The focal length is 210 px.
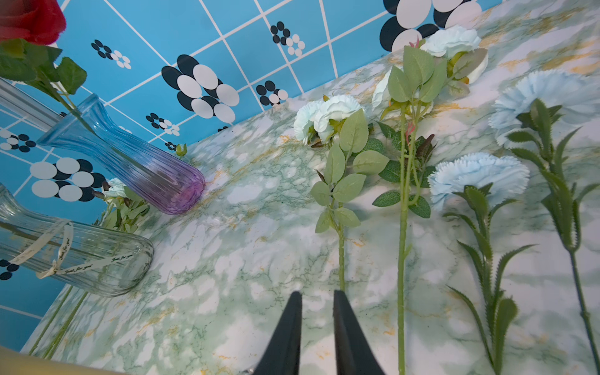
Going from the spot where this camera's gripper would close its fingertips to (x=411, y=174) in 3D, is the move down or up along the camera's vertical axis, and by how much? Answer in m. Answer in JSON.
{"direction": "up", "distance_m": 0.060}

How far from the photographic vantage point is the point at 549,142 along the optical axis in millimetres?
178

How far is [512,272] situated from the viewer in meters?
0.17

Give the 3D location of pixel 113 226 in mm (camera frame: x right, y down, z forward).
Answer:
(-494, 99, 521)

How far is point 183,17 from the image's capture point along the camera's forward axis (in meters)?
0.40

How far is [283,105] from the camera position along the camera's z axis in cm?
50.8

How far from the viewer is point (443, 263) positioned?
0.19 meters

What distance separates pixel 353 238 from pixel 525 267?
5.65 inches

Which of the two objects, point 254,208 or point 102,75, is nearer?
point 254,208

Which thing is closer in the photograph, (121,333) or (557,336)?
(557,336)

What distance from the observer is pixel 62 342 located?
1.282 feet

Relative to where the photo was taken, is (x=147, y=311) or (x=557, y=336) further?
(x=147, y=311)

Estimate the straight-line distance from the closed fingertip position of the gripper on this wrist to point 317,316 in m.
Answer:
0.14

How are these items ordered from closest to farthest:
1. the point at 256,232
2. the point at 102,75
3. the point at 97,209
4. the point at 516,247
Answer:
the point at 516,247
the point at 256,232
the point at 102,75
the point at 97,209

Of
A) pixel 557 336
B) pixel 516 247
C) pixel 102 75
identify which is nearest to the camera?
pixel 557 336

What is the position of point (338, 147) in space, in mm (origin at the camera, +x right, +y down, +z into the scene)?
(35, -44, 274)

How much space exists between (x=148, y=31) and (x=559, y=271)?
0.68 metres

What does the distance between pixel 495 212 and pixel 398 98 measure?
0.496ft

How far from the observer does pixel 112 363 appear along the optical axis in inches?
12.04

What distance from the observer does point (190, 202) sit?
437 mm

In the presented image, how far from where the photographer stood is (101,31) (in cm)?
42.8

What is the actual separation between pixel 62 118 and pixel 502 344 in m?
0.55

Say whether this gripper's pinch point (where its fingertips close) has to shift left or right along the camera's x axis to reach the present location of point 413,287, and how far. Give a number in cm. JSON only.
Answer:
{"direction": "right", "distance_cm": 9.2}

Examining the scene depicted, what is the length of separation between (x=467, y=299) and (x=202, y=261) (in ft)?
1.14

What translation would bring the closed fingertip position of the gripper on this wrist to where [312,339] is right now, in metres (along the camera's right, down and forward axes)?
(0.000, 0.093, 0.111)

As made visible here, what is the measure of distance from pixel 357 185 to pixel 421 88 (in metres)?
0.13

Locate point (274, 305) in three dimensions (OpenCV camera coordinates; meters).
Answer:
(-0.043, 0.132, 0.243)
